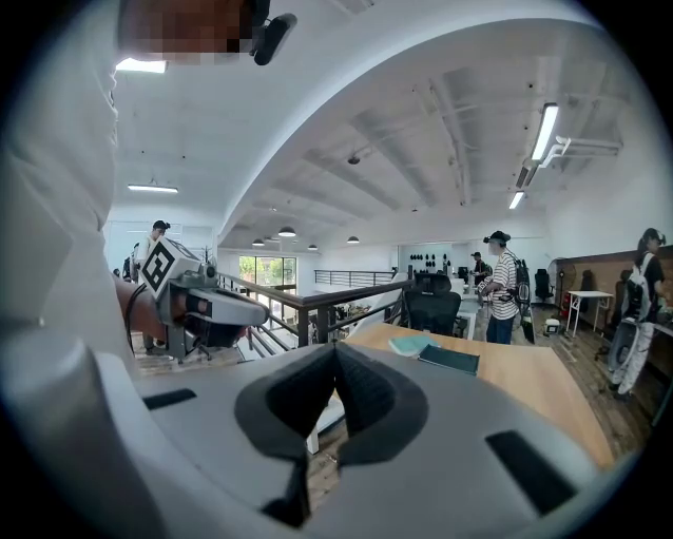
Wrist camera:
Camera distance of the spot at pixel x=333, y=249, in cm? 704.8 centimeters
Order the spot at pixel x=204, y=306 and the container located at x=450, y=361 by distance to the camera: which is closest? the spot at pixel x=204, y=306
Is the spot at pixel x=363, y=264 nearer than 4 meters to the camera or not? no
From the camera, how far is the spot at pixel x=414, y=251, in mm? 6054 millimeters
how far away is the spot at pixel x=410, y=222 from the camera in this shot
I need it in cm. 578.4 centimeters
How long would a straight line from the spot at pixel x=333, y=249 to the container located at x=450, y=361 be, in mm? 6680 millimeters
